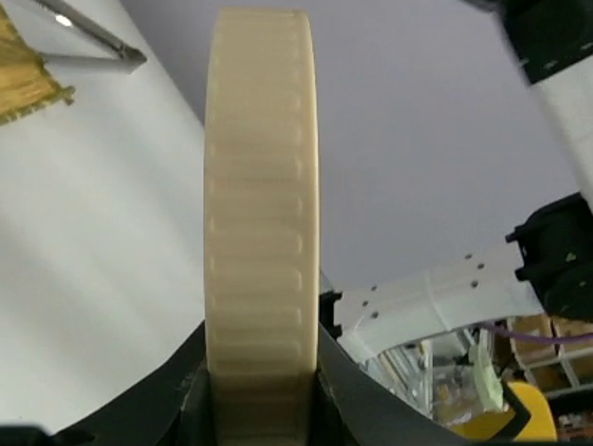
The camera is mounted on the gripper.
The surface at x=335, y=39 has a depth from the camera of 29.8 inches.
The z-distance from the camera to the surface at x=96, y=423 is 3.0 inches.
In this image, the depth of the surface at x=350, y=331 is roughly 22.7 inches.
Out of the surface at x=398, y=76 and the surface at x=16, y=0, closest to the camera is the surface at x=16, y=0.
Ranking the surface at x=312, y=182 and the surface at x=43, y=208 by depth, the farther comes out as the surface at x=43, y=208.
